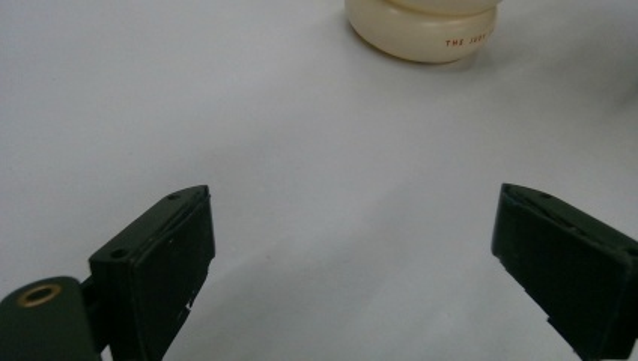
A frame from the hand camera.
### does the spot at pixel [343, 109] exceed 10 centimeters in distance from the camera
Reply YES or NO.
YES

### Checking: how far is the spot at pixel [68, 155] from the spot at pixel [616, 316] in cm? Roughly is fine.
20 centimeters

### I'm trying to figure out how much farther back the spot at pixel [416, 218] is than the spot at pixel [616, 316]. Any idea in cm? Roughly is fine.
9 centimeters

### How much distance separates the camera from the spot at pixel [390, 318] in cm? Roughly is fine.
12 centimeters

### How far off is the spot at pixel [382, 197] from whoever took this picture in cm? Roughly is fine.
15 centimeters

### How far from the camera would you say the spot at pixel [68, 155] is in cm? Roughly is fine.
15 centimeters

### Estimate the distance between the camera and the spot at pixel [243, 218]. Answer in cm. Roughly is fine.
14 centimeters

